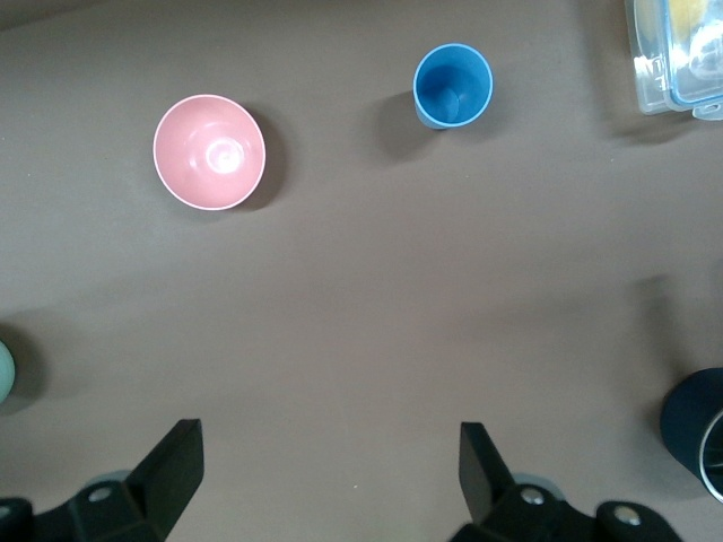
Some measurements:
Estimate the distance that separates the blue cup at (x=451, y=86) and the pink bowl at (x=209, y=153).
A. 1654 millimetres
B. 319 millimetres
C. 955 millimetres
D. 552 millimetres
B. 319 millimetres
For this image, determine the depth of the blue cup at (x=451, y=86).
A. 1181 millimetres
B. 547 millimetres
B. 547 millimetres
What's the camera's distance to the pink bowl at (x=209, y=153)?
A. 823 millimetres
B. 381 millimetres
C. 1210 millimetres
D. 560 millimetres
D. 560 millimetres
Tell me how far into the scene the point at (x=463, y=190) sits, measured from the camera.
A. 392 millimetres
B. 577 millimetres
B. 577 millimetres
